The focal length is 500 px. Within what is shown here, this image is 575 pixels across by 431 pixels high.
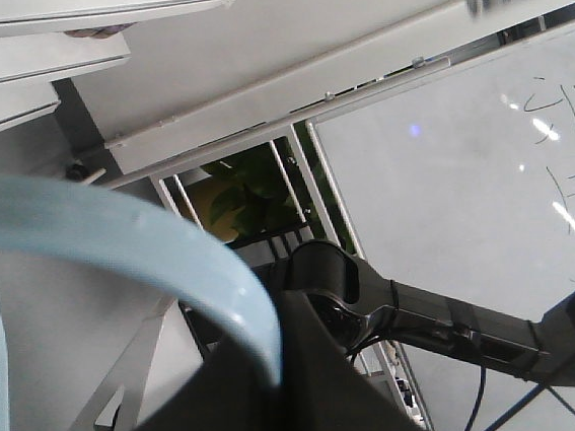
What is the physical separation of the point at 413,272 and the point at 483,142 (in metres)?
0.340

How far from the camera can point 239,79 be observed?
4.614 feet

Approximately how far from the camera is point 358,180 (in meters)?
1.141

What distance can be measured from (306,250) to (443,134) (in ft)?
2.210

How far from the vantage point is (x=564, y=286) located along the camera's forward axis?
3.795 feet

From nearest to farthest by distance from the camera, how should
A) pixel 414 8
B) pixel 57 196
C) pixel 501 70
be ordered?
pixel 57 196
pixel 501 70
pixel 414 8

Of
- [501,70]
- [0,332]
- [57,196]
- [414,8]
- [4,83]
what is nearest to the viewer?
[57,196]

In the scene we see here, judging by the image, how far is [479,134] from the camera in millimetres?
1054

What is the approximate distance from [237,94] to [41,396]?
0.937 m

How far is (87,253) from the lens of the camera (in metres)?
0.072

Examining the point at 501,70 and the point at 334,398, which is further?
the point at 501,70

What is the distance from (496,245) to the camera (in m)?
1.141

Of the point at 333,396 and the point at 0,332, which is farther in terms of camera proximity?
the point at 0,332

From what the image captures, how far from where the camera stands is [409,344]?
49.3cm

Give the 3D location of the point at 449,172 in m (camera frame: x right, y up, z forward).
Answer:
(0.350, 0.093, 1.093)

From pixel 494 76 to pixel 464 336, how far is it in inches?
27.73

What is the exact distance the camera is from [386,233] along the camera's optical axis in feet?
3.860

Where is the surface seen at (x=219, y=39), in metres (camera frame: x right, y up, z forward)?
(-0.190, 0.491, 1.374)

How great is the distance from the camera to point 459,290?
3.930 ft

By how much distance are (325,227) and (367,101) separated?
31.8 centimetres

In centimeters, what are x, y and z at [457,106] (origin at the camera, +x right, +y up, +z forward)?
(35.1, 22.4, 104.0)

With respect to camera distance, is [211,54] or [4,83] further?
[211,54]

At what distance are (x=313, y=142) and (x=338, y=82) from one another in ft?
1.032
